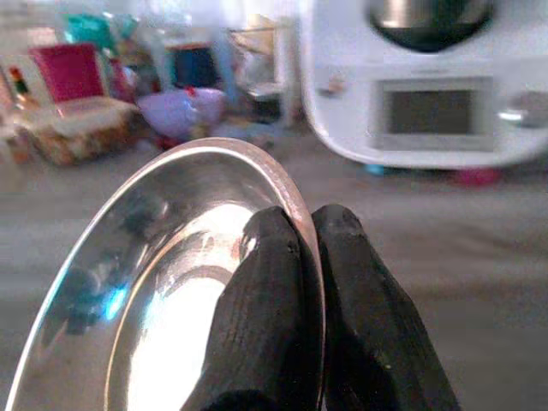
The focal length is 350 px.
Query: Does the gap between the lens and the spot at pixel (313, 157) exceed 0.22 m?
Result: Yep
